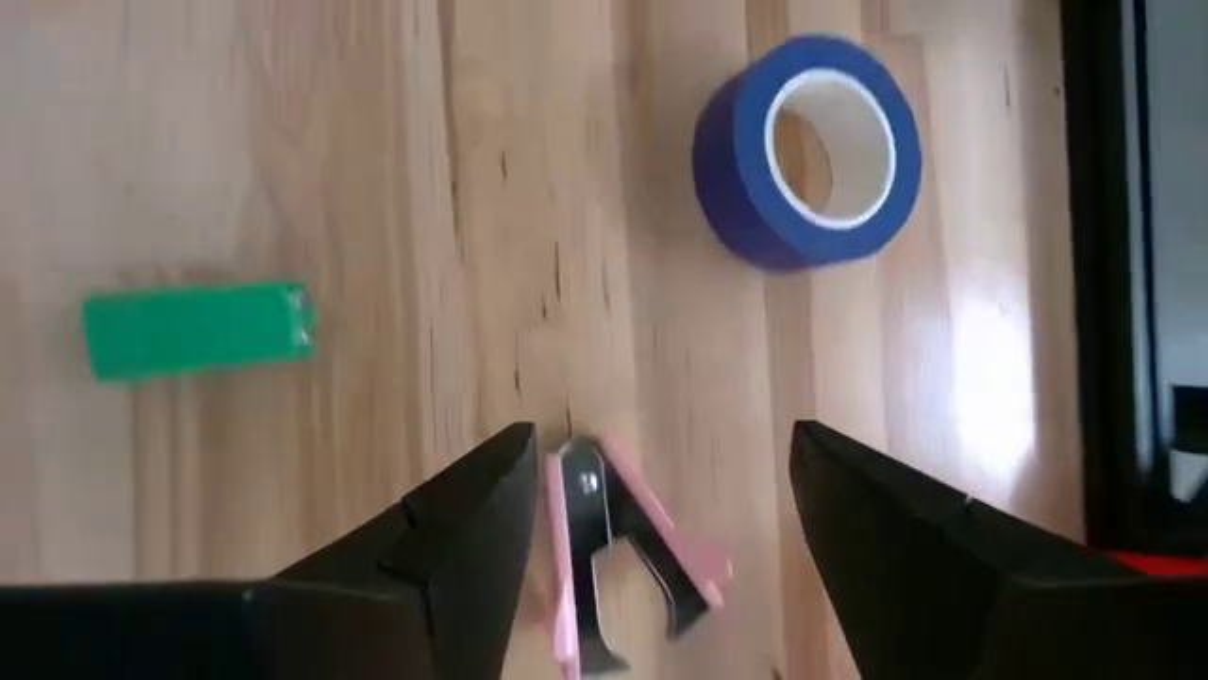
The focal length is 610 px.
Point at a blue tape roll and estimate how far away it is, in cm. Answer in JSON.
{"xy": [820, 78], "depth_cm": 16.3}
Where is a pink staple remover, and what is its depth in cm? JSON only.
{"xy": [606, 509], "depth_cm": 15.5}
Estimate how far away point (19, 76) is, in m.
0.12
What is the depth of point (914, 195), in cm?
17.4
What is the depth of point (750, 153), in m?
0.16
